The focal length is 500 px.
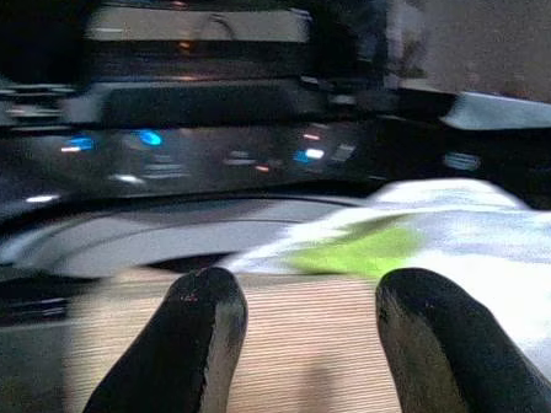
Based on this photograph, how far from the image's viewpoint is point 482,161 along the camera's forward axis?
0.495 meters

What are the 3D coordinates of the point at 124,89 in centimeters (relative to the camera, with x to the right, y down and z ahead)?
(-16.4, -12.7, 55.0)

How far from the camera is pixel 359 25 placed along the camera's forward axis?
589 millimetres

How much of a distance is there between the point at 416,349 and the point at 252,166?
54.6 centimetres

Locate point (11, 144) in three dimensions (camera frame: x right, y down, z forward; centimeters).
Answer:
(-26.1, -6.1, 49.6)

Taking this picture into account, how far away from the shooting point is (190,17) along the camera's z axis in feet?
1.773

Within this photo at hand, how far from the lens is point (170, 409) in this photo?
6.1 cm

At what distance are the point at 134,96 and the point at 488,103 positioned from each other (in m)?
0.374

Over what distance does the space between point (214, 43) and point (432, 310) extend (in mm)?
536

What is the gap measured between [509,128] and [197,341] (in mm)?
476

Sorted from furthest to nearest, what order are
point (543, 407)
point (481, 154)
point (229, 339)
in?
point (481, 154) > point (229, 339) > point (543, 407)

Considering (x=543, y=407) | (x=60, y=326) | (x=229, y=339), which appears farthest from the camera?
(x=60, y=326)

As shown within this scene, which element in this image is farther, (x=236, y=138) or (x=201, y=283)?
(x=236, y=138)

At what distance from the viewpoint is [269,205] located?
0.671 metres

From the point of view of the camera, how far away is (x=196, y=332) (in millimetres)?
72

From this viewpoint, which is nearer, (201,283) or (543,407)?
(543,407)

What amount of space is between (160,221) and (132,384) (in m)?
0.581

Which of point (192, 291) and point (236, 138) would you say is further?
point (236, 138)

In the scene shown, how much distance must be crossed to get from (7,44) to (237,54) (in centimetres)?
23.5

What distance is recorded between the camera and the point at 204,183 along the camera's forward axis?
61.1cm

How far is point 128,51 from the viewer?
542mm

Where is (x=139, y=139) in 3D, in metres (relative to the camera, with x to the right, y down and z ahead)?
(-0.154, -0.075, 0.572)

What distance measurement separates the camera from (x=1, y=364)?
179 mm
